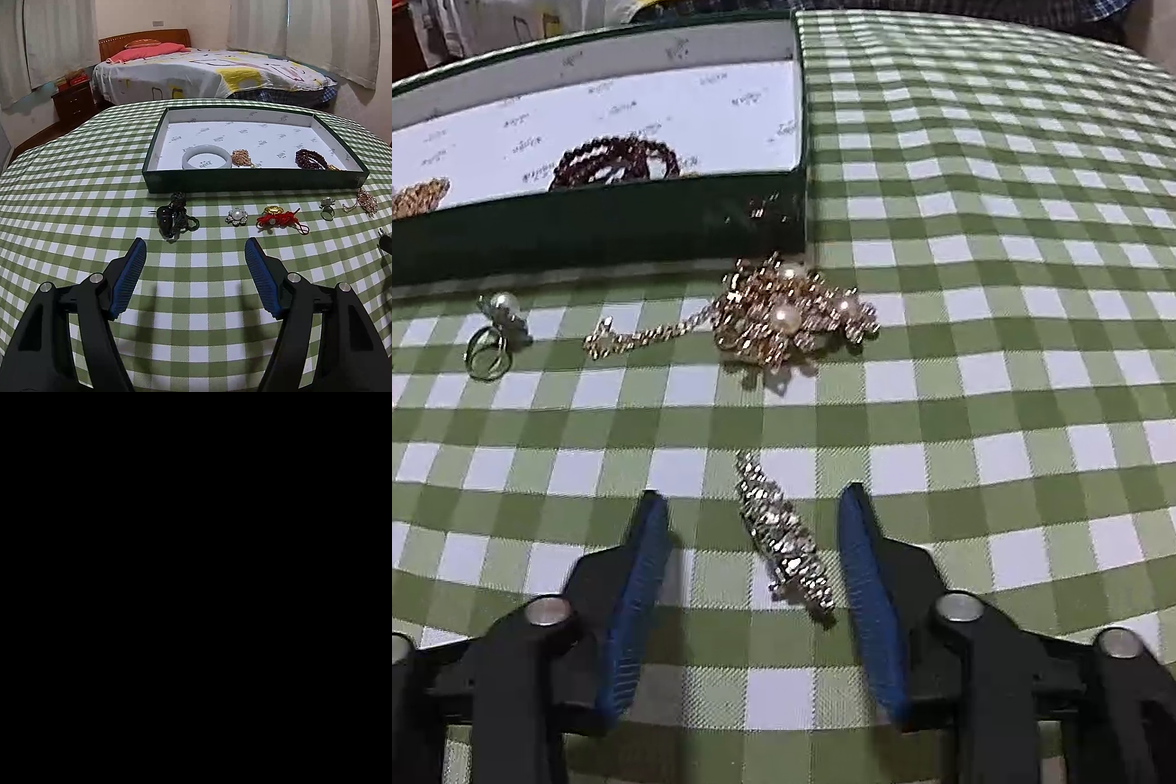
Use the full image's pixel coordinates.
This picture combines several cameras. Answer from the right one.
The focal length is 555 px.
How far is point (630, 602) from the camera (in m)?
0.083
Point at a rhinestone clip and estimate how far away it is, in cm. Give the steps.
Location: (784, 545)
Edge pixels: (756, 548), (808, 527)
Size in pixels = sqrt((808 - 756)^2 + (548 - 527)^2) = 56 px
True size: about 1.3 cm
Depth = focal length * true size / size in pixels = 555 * 1.3 / 56 = 12.9 cm
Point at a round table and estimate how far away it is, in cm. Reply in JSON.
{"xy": [1108, 397], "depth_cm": 14.4}
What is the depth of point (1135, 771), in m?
0.042
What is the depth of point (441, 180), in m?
0.258
